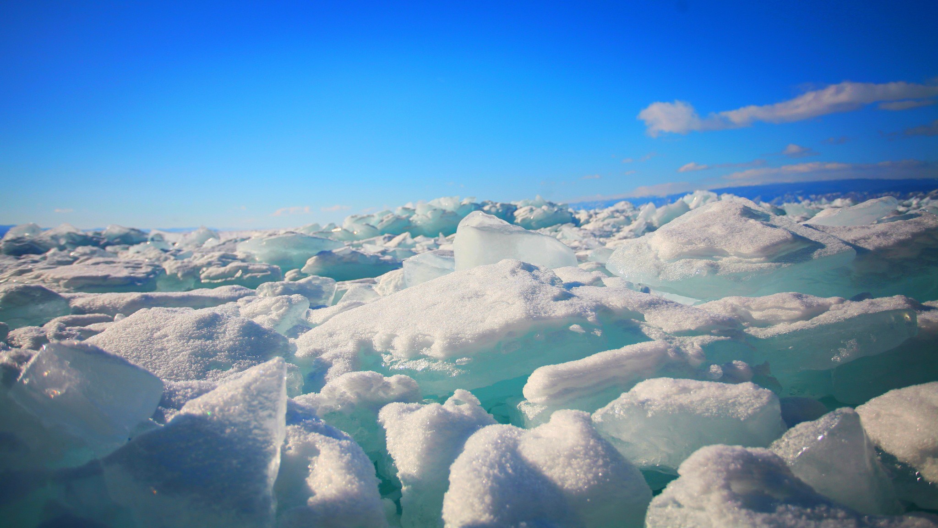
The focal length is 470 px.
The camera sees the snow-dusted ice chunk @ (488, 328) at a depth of 101.1cm.
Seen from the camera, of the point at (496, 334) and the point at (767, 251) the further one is the point at (767, 251).
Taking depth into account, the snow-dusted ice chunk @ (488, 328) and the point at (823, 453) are 59.1cm apart.
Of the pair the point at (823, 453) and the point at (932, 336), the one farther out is the point at (932, 336).
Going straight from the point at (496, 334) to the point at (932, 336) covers 91.4cm.
